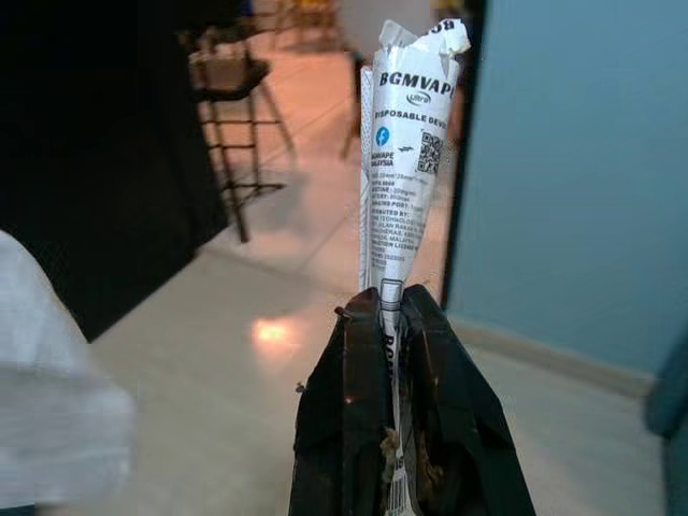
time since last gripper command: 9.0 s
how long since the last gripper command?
9.0 s
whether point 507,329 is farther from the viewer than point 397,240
Yes
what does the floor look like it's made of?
glossy tile
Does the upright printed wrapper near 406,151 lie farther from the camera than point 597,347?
No
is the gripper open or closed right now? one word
closed
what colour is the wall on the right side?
light blue
